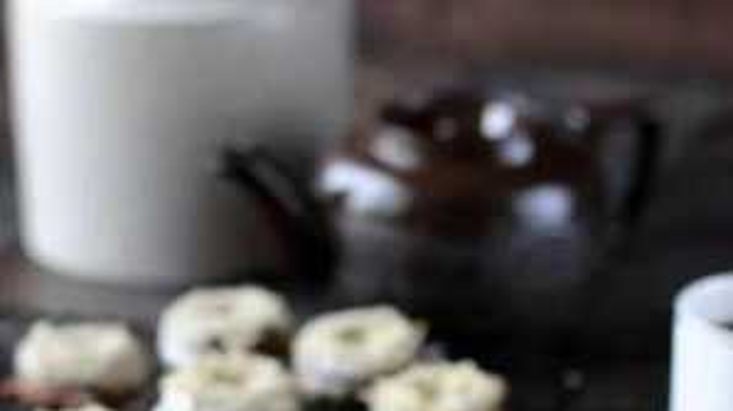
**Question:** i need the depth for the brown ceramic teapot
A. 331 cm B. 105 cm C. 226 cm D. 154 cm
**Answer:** D. 154 cm

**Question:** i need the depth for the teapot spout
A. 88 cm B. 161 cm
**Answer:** B. 161 cm

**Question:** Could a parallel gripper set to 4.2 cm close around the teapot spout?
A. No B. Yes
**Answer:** B. Yes

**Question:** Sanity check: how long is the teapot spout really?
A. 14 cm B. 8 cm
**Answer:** B. 8 cm

